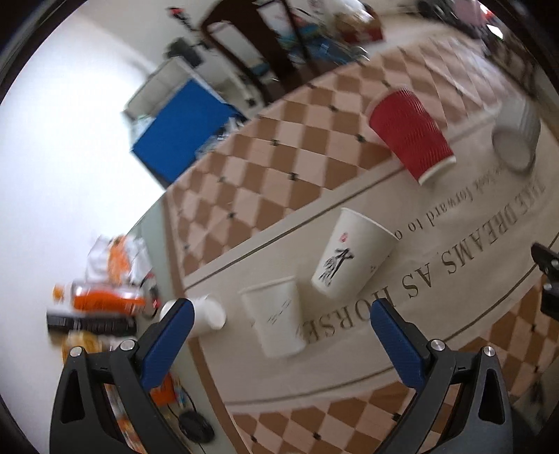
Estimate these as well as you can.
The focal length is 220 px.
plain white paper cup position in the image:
(274, 319)
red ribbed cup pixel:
(410, 134)
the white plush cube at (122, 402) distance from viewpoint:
White plush cube not visible
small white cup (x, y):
(206, 314)
